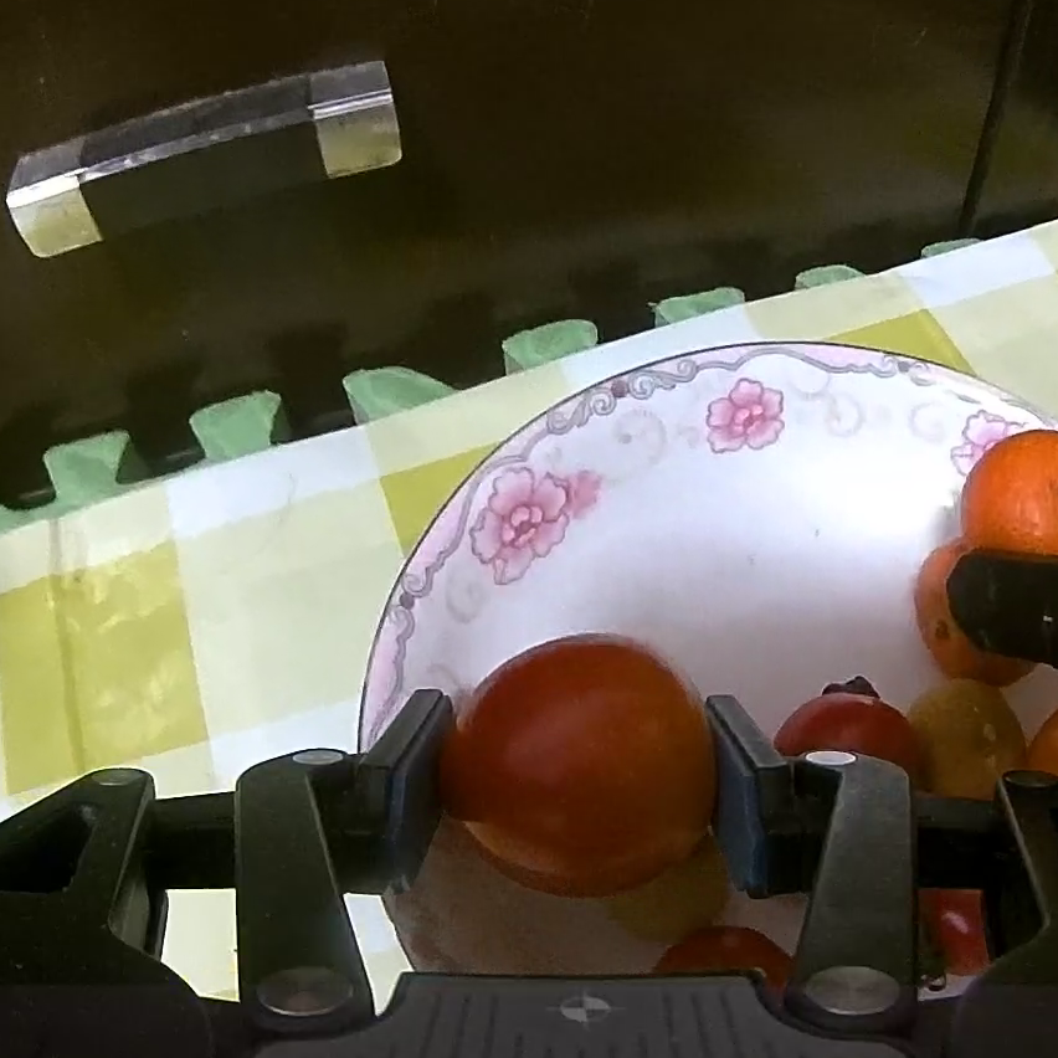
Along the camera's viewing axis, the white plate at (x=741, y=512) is 9 inches out.
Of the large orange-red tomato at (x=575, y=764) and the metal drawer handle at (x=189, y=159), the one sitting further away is the metal drawer handle.
